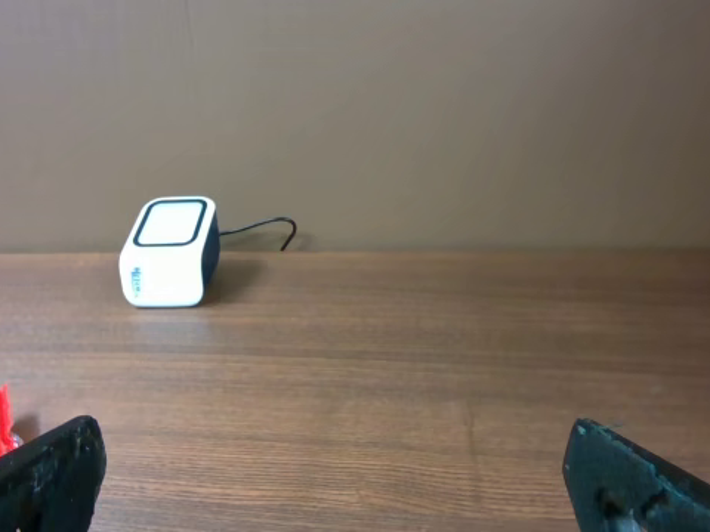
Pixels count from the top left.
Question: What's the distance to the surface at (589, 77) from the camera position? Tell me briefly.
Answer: Roughly 54.4 centimetres from the viewpoint.

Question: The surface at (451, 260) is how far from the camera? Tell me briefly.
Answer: Close to 60.9 centimetres.

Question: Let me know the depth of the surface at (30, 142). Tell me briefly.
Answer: 60.6 centimetres or so.

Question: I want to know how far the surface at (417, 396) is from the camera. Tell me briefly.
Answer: 38.2 centimetres.

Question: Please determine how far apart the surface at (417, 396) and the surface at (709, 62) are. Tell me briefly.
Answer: The distance is about 48.9 centimetres.

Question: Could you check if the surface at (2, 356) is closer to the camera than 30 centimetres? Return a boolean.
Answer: false

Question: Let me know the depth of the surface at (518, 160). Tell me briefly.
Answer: Approximately 59.0 centimetres.

